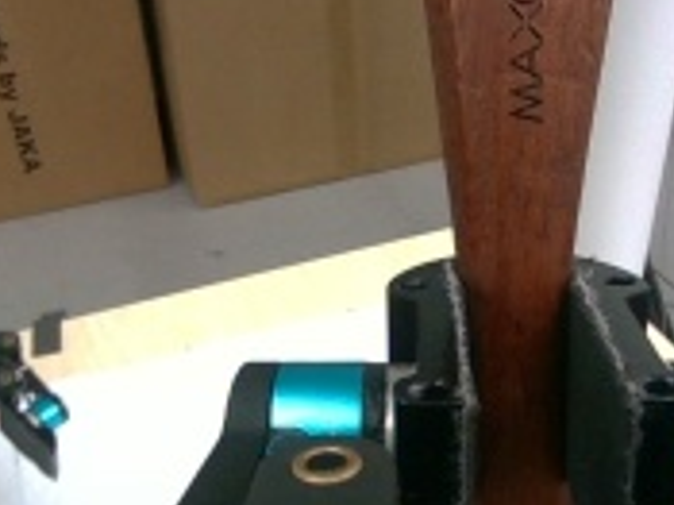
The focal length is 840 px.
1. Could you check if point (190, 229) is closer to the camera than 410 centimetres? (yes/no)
Yes
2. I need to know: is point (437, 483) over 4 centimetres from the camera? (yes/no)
Yes
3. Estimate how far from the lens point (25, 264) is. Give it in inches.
~74.0 inches
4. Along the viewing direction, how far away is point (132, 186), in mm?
~2093 millimetres
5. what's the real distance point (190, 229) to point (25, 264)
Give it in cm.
~35.6 centimetres
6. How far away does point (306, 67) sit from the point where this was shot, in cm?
~197.2 centimetres
